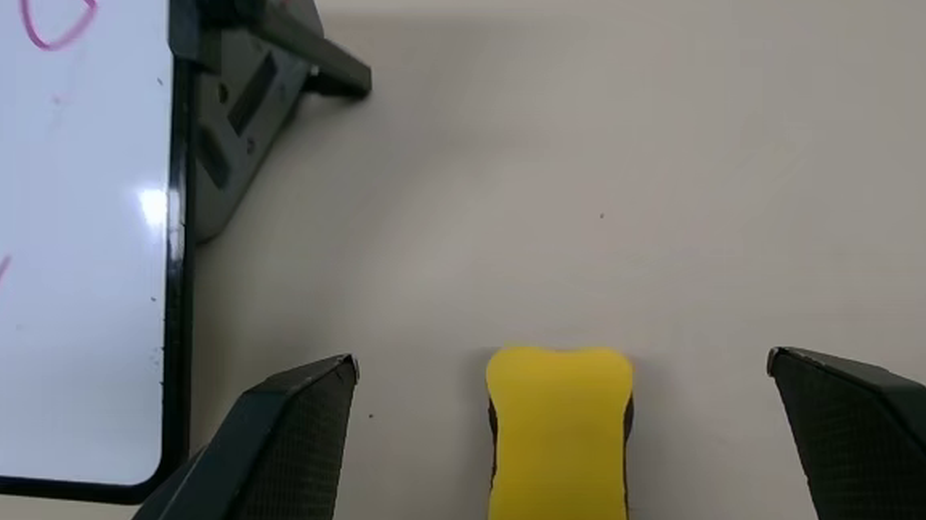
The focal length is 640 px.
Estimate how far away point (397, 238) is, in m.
0.209
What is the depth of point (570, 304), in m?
0.194
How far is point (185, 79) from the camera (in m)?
0.156
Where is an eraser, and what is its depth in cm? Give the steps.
Location: (560, 490)
Edge pixels: (490, 497), (626, 500)
Apparent size = sqrt((626 - 490)^2 + (500 - 497)^2) = 136 px
Real size ≈ 3.3 cm
Distance from the camera = focal length * real size / apparent size = 640 * 3.3 / 136 = 15.5 cm
